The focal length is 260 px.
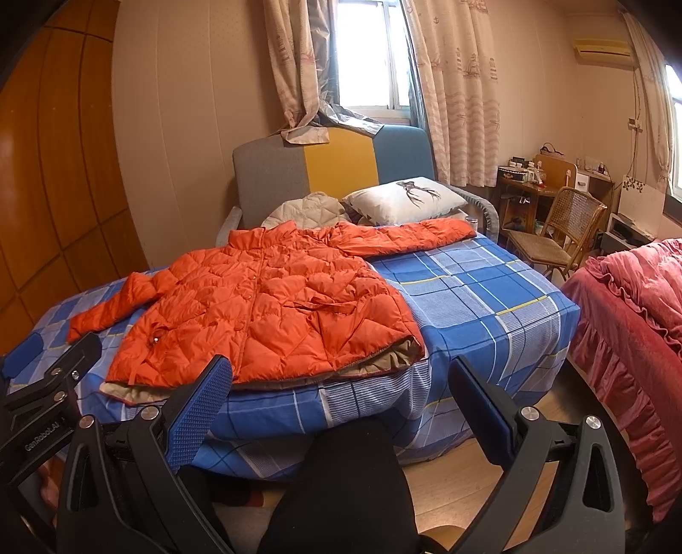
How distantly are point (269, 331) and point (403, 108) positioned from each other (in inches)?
70.05

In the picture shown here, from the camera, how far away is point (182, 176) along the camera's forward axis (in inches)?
55.04

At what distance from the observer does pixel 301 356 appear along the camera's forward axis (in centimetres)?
33.2

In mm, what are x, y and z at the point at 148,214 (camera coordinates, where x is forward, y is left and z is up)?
(1459, 1389, 505)

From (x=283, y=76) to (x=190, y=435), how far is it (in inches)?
62.55

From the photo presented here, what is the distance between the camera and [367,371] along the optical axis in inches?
13.18

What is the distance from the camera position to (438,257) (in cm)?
63.1

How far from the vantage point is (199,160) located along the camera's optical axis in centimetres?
137.7

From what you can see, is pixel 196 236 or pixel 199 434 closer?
pixel 199 434

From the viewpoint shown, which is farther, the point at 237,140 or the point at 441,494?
the point at 237,140

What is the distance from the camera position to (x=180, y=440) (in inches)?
2.51

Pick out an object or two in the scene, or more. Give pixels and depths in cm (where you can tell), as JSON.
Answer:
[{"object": "bare sheet", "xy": [490, 289], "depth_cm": 49.1}, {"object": "red ruffled bedcover", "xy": [631, 341]}]

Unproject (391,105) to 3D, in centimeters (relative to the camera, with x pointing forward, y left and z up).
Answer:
(146.4, -34.2, 122.9)

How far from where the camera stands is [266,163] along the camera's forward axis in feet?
4.027

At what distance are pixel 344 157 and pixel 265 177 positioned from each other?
1.428 ft

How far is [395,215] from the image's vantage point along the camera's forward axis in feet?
3.368

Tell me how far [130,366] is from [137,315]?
0.247 m

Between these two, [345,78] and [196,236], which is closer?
[345,78]
